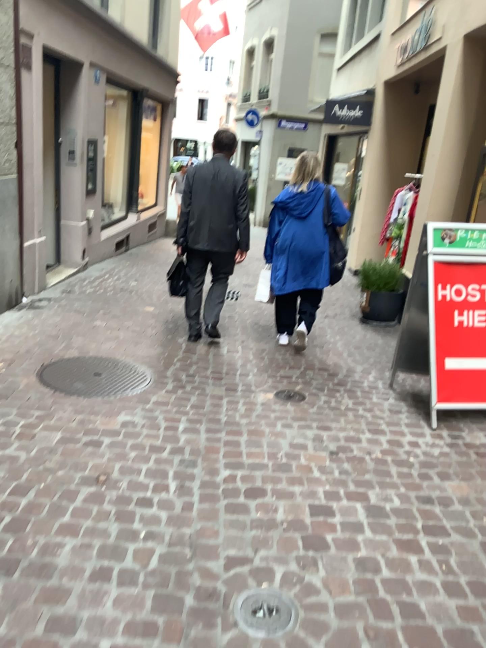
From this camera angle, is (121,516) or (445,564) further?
(121,516)

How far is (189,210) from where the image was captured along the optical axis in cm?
409

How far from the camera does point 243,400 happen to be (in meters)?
3.29

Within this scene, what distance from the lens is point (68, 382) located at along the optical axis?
3.27 m

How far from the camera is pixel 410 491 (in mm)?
2395

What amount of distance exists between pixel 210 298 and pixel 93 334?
963mm

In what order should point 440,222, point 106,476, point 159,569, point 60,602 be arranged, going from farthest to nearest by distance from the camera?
1. point 440,222
2. point 106,476
3. point 159,569
4. point 60,602

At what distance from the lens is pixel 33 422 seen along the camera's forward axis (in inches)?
107

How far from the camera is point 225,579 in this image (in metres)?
1.81

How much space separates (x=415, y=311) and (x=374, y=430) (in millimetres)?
963

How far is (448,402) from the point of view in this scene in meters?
3.14

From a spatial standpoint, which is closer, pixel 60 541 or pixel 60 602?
pixel 60 602

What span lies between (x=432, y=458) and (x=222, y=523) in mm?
1222

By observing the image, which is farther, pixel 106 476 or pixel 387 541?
pixel 106 476

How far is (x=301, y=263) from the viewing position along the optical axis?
426 cm

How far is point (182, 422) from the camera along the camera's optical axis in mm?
2916

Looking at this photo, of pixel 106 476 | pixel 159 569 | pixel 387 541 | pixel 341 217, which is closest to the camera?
pixel 159 569

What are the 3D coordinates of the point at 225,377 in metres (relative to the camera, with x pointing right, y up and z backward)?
(-0.11, -0.41, -3.65)

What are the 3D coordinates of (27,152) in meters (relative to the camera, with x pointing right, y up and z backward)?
(-1.88, 1.45, -4.70)

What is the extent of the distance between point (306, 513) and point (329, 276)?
241 centimetres

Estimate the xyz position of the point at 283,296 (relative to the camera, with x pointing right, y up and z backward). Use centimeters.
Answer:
(34, 17, -434)

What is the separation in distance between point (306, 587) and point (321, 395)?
176cm

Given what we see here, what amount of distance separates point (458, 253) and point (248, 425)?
1580 mm
